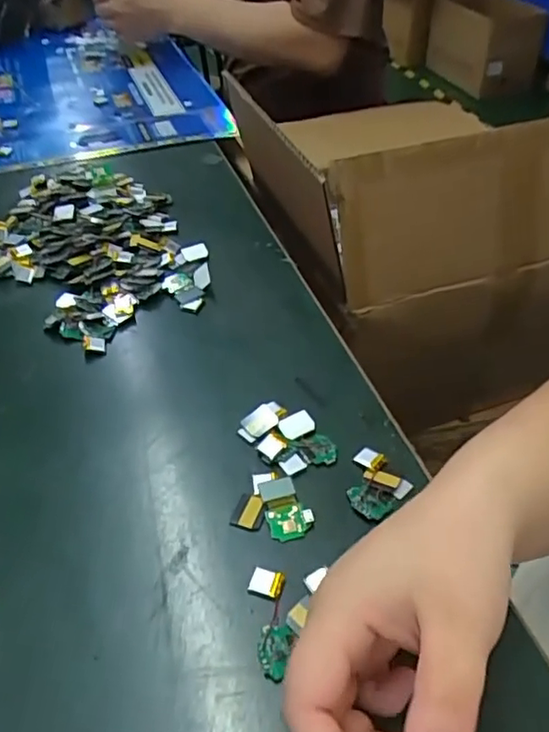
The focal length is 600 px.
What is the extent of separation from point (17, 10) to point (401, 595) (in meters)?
1.091

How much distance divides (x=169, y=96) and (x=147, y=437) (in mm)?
598

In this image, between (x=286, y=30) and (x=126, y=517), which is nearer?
(x=126, y=517)

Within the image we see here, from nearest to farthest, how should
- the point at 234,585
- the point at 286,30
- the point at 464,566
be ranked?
the point at 464,566, the point at 234,585, the point at 286,30

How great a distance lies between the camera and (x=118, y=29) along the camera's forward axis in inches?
37.35

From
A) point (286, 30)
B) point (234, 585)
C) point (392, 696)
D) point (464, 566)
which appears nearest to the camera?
point (464, 566)

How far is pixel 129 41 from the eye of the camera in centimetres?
96.8

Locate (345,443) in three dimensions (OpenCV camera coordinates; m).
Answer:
(0.046, 0.050, 0.386)

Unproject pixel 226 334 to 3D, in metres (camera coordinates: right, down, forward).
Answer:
(-0.038, -0.025, 0.473)

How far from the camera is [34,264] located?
51.9 cm

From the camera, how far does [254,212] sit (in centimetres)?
60.0

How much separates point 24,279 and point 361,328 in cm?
29.8

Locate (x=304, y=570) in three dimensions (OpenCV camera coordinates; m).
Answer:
(0.016, 0.111, 0.322)

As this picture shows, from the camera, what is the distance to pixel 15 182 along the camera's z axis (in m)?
0.650

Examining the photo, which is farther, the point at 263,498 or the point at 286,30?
the point at 286,30

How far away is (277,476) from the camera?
36.6cm

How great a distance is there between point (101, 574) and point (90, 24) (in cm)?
99.9

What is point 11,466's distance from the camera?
0.376 metres

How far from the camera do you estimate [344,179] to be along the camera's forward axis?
1.622 feet

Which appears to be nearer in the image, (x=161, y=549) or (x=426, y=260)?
(x=161, y=549)

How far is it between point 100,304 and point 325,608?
33.2 centimetres

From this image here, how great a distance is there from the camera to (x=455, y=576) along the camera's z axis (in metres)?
0.226

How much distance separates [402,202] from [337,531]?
300 mm
